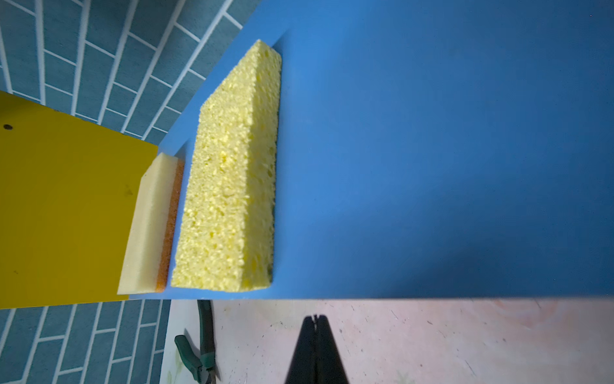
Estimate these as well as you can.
Please report how much more distance separates the camera from pixel (315, 65) than from pixel (446, 36).
[A] 0.11 m
[B] 0.04 m
[C] 0.07 m
[B]
Tell me the distance from the viewpoint to pixel (162, 68).
[A] 0.69 m
[B] 0.22 m
[C] 0.39 m
[C]
Out of pixel (400, 234) and pixel (268, 285), which is closer in?
[A] pixel (400, 234)
[B] pixel (268, 285)
[A]
Next, the distance between pixel (302, 106) and pixel (162, 68).
[A] 0.75 m
[B] 0.40 m
[B]
